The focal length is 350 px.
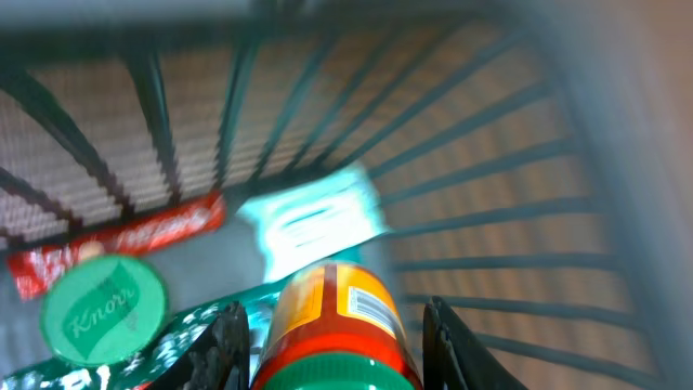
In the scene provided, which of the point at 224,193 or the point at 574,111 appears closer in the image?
the point at 574,111

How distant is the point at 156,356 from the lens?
27.6 cm

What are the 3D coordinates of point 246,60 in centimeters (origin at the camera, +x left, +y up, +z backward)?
(4.1, 5.6, -14.4)

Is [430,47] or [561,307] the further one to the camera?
[561,307]

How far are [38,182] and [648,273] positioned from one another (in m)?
0.32

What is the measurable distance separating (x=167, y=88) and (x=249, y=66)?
0.03 meters

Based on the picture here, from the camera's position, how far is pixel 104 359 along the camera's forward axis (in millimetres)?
203

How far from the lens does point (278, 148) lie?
0.888 feet

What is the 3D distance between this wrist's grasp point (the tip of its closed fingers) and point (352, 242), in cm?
25.3

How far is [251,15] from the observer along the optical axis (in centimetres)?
12.0

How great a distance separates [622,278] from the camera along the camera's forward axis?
0.19 metres

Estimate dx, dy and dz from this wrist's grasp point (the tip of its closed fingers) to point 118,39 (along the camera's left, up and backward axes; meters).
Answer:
(0.070, 0.082, -0.013)

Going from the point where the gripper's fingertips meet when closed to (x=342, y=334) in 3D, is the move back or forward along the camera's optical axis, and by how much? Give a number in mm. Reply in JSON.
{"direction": "back", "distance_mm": 23}

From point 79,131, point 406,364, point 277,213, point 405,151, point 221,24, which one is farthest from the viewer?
point 277,213

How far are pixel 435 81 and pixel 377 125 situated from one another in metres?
0.07

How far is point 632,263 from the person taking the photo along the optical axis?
18.6 cm

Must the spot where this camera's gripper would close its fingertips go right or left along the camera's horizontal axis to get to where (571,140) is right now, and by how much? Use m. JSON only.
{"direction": "right", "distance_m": 0.125}

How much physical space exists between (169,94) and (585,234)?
22.9cm

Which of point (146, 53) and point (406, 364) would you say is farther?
point (146, 53)

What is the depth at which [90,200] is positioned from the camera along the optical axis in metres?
0.23

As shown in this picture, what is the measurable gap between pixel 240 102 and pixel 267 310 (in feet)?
0.66

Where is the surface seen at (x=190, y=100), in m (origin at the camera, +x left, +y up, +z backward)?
(0.071, 0.043, -0.159)

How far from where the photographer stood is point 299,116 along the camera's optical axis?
22.3cm

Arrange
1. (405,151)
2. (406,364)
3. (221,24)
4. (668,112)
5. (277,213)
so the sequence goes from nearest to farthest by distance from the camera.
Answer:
(406,364) → (221,24) → (668,112) → (405,151) → (277,213)

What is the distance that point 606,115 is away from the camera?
180 mm

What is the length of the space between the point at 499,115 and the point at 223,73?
0.17m

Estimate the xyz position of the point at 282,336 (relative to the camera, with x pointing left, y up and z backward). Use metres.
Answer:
(0.014, -0.030, -0.076)
